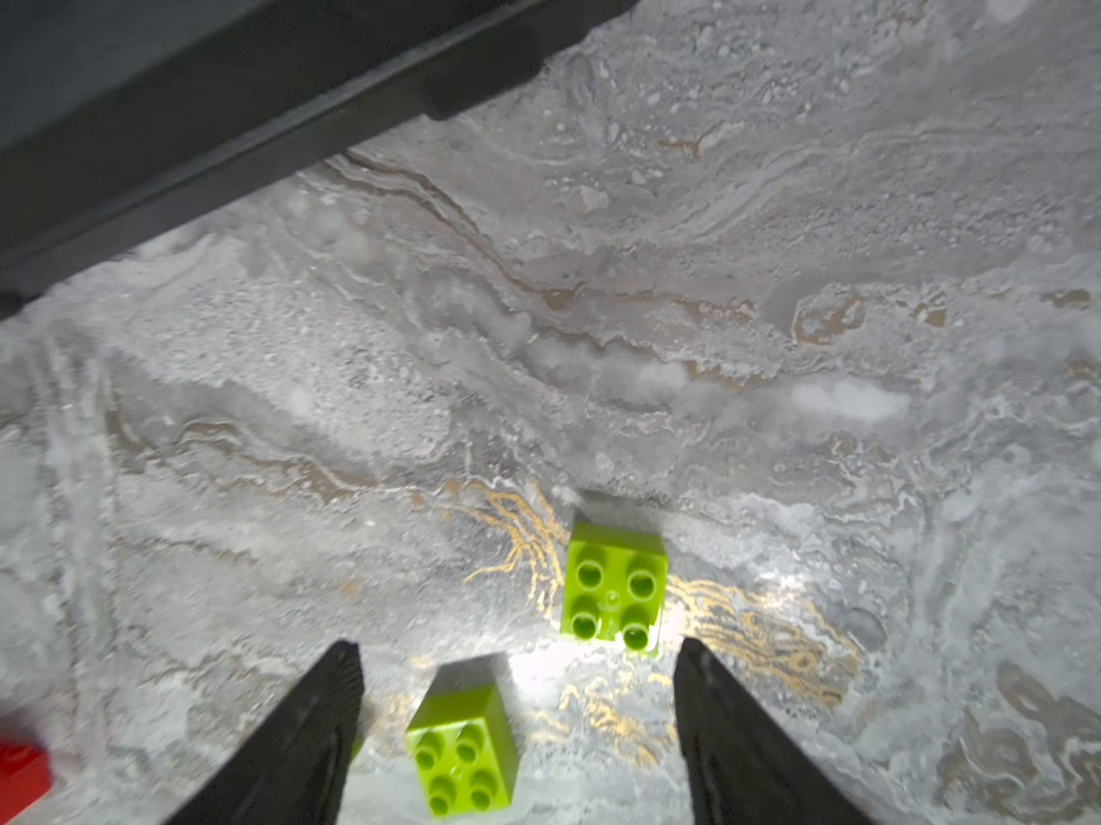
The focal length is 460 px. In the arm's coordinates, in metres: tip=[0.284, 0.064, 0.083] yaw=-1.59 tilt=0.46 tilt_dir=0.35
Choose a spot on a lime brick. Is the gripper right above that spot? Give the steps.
Lime brick: pixel (461, 751)
Where the gripper would land: (559, 544)
Gap right in the image ≈ -0.033 m
Gap up in the image ≈ -0.067 m
Image right, in the arm's axes = (cos(yaw), sin(yaw)) = (cos(-1.59), sin(-1.59)) = (-0.019, -1.000)
Image up, in the arm's axes = (-sin(yaw), cos(yaw)) = (1.000, -0.019)
Move = gap right × image right + gap up × image up = -0.033 × (-0.019, -1.000) + (-0.067) × (1.000, -0.019) = (-0.066, 0.034) m
Target = tip + move = (0.284, 0.064) + (-0.066, 0.034) = (0.218, 0.098) m
Length of the move = √((-0.066)² + 0.034²) = 0.074 m
Lined up (within 0.02 m)? 0.074 ≥ 0.02, so no
